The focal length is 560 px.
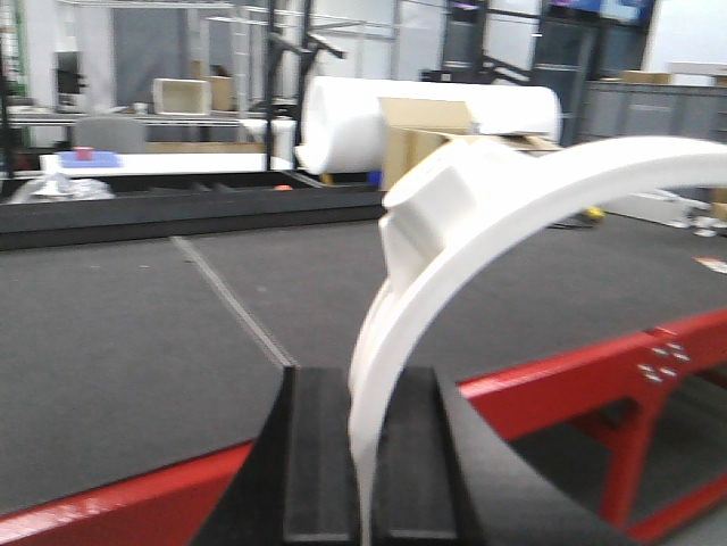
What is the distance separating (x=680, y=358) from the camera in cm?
105.8

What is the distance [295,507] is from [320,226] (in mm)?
1543

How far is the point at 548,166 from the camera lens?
10.8 centimetres

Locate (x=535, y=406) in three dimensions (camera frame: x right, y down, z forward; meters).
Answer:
(0.263, 0.231, 0.882)

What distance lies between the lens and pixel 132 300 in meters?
1.043

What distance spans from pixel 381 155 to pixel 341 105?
0.249 m

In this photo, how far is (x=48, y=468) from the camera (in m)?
0.604

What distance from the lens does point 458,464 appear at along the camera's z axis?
0.273ft

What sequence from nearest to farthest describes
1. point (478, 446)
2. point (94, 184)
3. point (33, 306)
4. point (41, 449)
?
point (478, 446), point (41, 449), point (33, 306), point (94, 184)

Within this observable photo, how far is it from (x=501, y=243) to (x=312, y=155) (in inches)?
86.26

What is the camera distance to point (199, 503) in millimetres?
609

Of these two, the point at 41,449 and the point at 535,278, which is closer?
the point at 41,449

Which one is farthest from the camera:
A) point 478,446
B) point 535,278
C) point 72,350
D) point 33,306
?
point 535,278

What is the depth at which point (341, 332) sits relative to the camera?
95.5cm

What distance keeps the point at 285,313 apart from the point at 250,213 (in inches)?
23.60

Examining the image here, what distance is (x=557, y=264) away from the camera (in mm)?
1380

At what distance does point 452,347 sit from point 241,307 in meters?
0.385

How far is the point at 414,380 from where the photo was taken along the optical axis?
0.360 ft

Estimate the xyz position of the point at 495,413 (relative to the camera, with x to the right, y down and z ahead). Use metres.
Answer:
(0.191, 0.228, 0.834)

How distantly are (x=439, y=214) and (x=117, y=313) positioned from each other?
987mm

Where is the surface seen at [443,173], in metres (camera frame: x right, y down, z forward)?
(0.016, -0.016, 0.113)

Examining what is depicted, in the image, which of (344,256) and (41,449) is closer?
(41,449)

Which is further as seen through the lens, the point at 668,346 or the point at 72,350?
the point at 668,346
